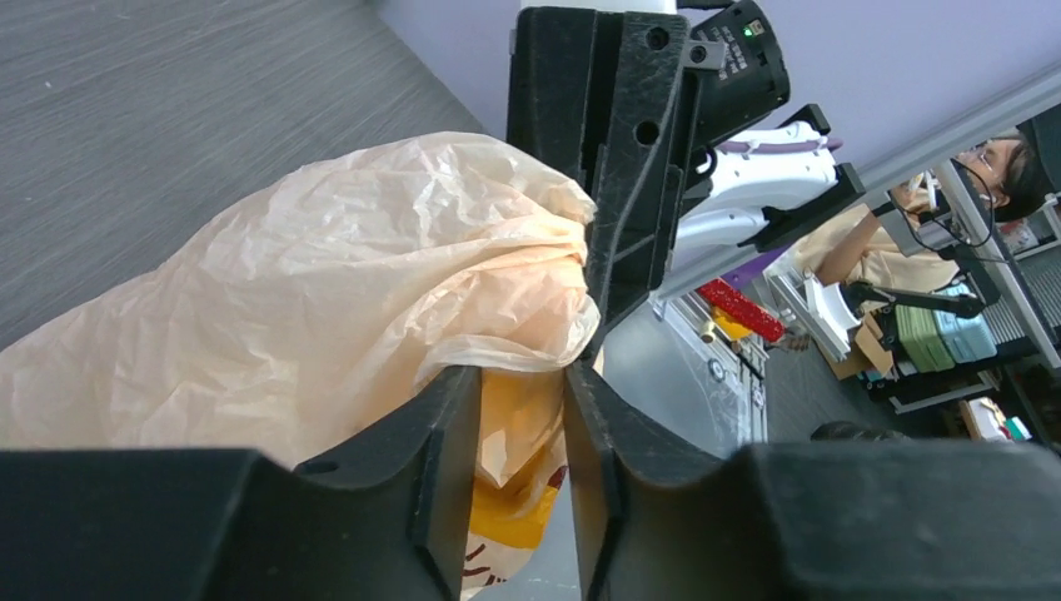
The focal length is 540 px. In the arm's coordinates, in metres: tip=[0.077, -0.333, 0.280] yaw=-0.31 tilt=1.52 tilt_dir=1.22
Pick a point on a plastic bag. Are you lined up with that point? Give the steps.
Plastic bag: at (388, 269)
Where the gripper would land, going straight down: (213, 540)
Error right in the picture ≈ -0.043 m (measured in the arm's xy plane; from this camera angle, the point appears right of the landing spot)
Error up in the picture ≈ 0.012 m
Picture right, in the arm's axes = (cos(yaw), sin(yaw)) = (cos(-0.31), sin(-0.31)) = (0.952, -0.305)
Picture up, in the arm's axes = (-sin(yaw), cos(yaw)) = (0.305, 0.952)
Move = error right × picture right + error up × picture up = -0.043 × (0.952, -0.305) + 0.012 × (0.305, 0.952) = (-0.037, 0.025) m
New position = tip + move = (0.077, -0.333) + (-0.037, 0.025) = (0.040, -0.308) m
Distance to move = √((-0.037)² + 0.025²) = 0.045 m
Lined up (within 0.02 m)? 0.045 ≥ 0.02, so no
